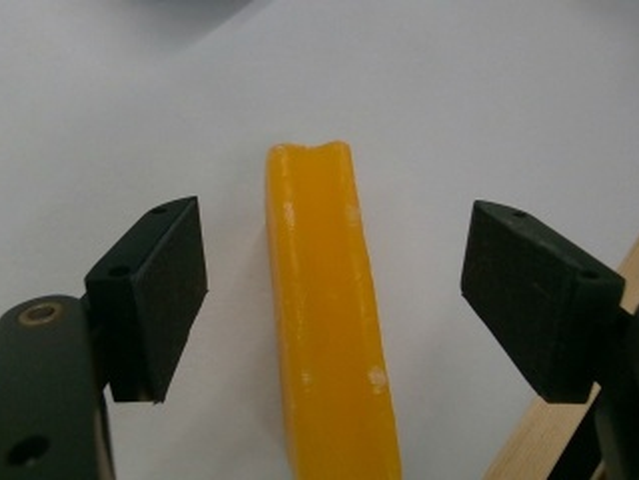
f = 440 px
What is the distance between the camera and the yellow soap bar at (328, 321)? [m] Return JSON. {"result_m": 0.128}
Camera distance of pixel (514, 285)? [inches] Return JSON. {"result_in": 3.6}
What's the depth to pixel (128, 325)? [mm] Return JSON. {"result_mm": 74}
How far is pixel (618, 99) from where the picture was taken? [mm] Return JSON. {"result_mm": 265}
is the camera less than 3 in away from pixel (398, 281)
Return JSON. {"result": false}
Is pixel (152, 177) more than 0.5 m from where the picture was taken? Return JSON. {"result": false}
